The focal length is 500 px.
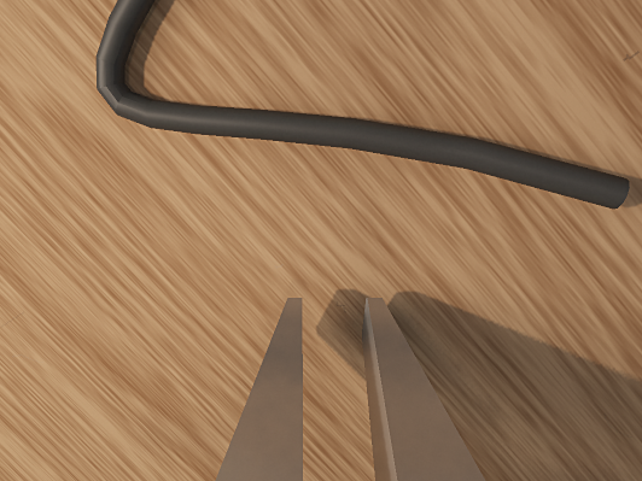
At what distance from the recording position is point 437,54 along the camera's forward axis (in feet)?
0.350

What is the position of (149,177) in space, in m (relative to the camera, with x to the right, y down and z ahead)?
(-0.044, -0.016, 0.126)

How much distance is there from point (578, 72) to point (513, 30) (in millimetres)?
16

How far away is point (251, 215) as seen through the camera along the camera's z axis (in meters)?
0.125

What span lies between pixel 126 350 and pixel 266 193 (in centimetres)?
6.5

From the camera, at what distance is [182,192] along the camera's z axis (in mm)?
126

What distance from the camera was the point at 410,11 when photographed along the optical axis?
0.343 feet

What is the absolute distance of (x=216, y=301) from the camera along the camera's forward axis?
0.134 meters

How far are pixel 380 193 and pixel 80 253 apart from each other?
0.275 ft

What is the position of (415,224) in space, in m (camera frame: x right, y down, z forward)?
(0.022, -0.004, 0.119)

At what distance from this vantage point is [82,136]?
0.125m

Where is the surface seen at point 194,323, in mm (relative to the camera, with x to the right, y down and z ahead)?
(-35, 23, 138)

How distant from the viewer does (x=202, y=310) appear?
0.446 feet

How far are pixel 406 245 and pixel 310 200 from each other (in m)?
0.025

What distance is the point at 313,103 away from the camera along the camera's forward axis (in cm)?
11.4

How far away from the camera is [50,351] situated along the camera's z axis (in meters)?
0.149
